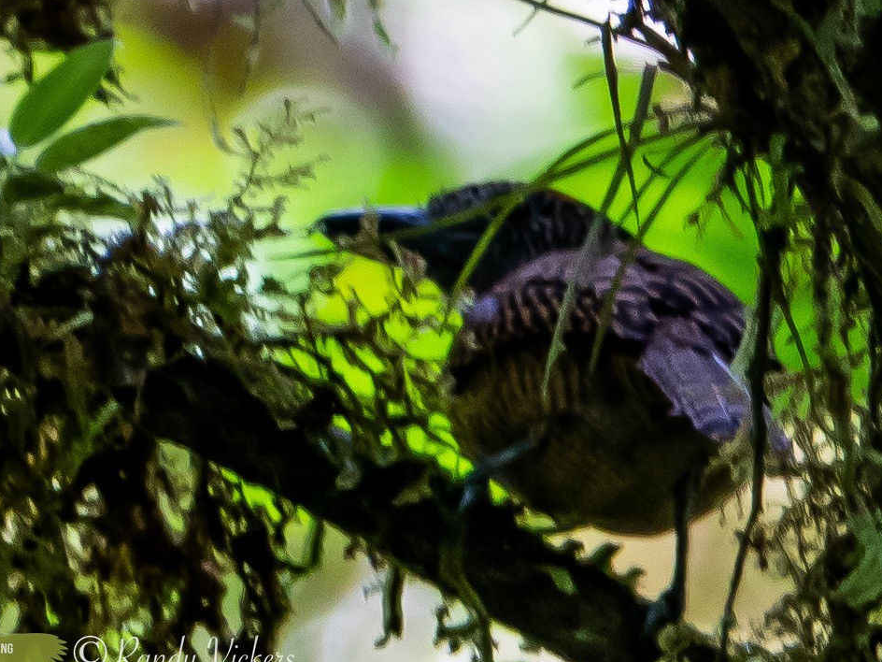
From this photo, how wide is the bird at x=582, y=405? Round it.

8 cm.

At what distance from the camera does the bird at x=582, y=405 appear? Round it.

44 cm.

